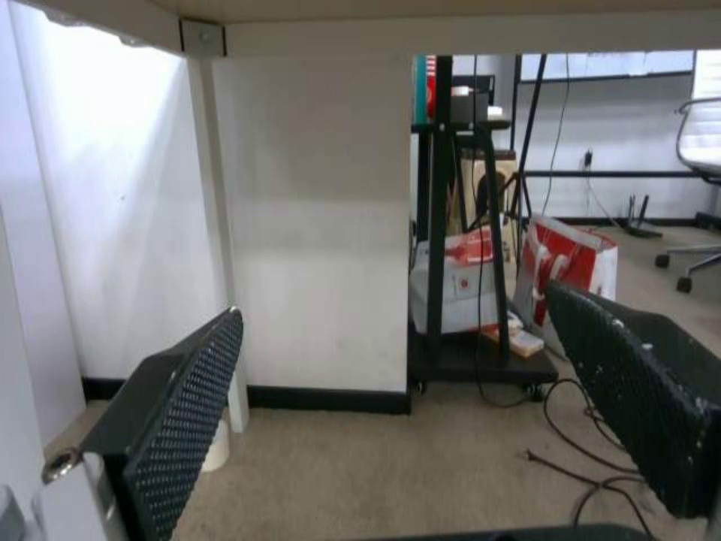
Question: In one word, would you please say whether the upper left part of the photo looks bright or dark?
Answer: Bright

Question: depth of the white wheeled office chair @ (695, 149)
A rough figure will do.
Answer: The white wheeled office chair @ (695, 149) sits about 69 inches away.

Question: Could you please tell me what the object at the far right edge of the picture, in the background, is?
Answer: It is a white office chair on wheels, only partly in view.

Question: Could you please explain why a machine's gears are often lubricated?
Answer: Lubrication reduces friction and wear between the gear teeth and helps carry away heat.

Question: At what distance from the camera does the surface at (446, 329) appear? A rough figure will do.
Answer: Close to 43 inches.

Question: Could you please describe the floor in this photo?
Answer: The floor is a plain beige or tan surface.

